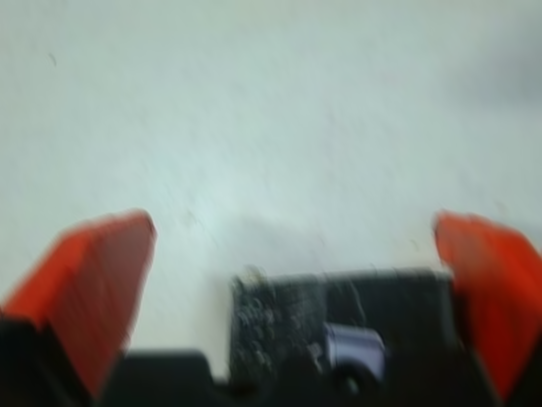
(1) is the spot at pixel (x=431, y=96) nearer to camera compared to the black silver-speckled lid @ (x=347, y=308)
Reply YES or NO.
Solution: NO
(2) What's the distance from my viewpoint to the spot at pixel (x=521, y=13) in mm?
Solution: 142
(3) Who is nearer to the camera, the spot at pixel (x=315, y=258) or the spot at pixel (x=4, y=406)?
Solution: spot at pixel (x=4, y=406)
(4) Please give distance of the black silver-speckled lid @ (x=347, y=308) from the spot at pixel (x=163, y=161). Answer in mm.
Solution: 98
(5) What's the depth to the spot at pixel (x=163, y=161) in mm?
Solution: 162
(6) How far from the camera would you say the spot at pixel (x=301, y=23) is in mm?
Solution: 169
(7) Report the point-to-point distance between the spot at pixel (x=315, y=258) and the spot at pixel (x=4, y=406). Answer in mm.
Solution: 87
